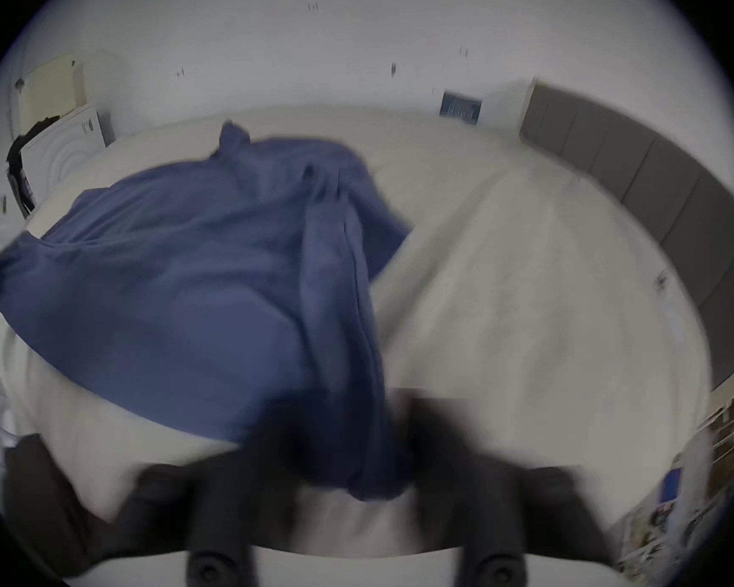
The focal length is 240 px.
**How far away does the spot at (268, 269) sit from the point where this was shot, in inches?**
Around 6.0in.

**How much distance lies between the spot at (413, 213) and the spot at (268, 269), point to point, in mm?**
Around 144mm.

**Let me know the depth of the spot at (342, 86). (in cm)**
Around 73.6cm.

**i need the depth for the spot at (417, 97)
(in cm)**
Around 76.9cm.

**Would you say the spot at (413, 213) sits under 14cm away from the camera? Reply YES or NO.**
NO.

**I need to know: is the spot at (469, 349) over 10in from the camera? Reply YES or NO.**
NO.

